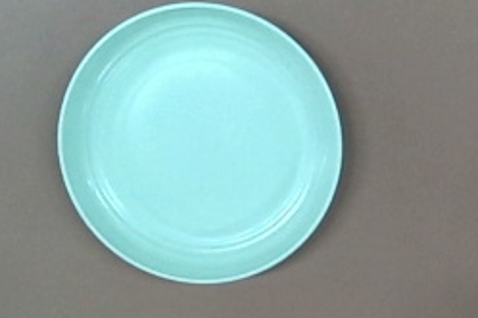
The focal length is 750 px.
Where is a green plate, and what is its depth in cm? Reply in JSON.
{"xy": [200, 140], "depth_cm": 53.8}
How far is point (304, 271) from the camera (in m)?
0.562
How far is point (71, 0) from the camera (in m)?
0.523
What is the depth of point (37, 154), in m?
0.546
